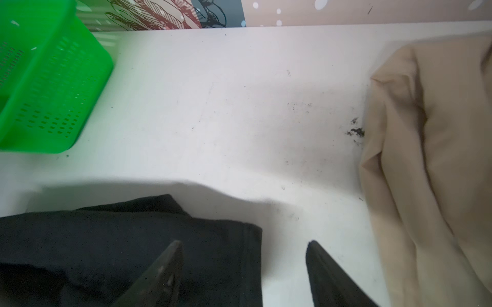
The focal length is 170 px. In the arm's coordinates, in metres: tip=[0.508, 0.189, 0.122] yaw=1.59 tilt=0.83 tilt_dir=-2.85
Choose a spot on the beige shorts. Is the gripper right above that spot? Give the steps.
Beige shorts: pixel (439, 160)
Where the gripper would land: (270, 231)
Offset right in the picture ≈ 0.148 m
Offset up in the picture ≈ 0.056 m
Picture right, in the arm's axes = (cos(yaw), sin(yaw)) = (cos(1.59), sin(1.59)) = (-0.019, 1.000)
Picture up, in the arm's axes = (-sin(yaw), cos(yaw)) = (-1.000, -0.019)
Move = offset right × picture right + offset up × picture up = 0.148 × (-0.019, 1.000) + 0.056 × (-1.000, -0.019) = (-0.059, 0.147) m
New position = tip + move = (0.508, 0.189) + (-0.059, 0.147) = (0.449, 0.336) m
Length of the move = √((-0.059)² + 0.147²) = 0.158 m
Lined up (within 0.02 m)? 0.158 ≥ 0.02, so no
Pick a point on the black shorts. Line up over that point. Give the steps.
Black shorts: pixel (106, 252)
Where the gripper would land: (270, 231)
Offset right in the picture ≈ -0.163 m
Offset up in the picture ≈ -0.019 m
Picture right, in the arm's axes = (cos(yaw), sin(yaw)) = (cos(1.59), sin(1.59)) = (-0.019, 1.000)
Picture up, in the arm's axes = (-sin(yaw), cos(yaw)) = (-1.000, -0.019)
Move = offset right × picture right + offset up × picture up = -0.163 × (-0.019, 1.000) + (-0.019) × (-1.000, -0.019) = (0.022, -0.163) m
New position = tip + move = (0.508, 0.189) + (0.022, -0.163) = (0.530, 0.026) m
Length of the move = √(0.022² + (-0.163)²) = 0.164 m
Lined up before moving (within 0.02 m)? 0.164 ≥ 0.02, so no
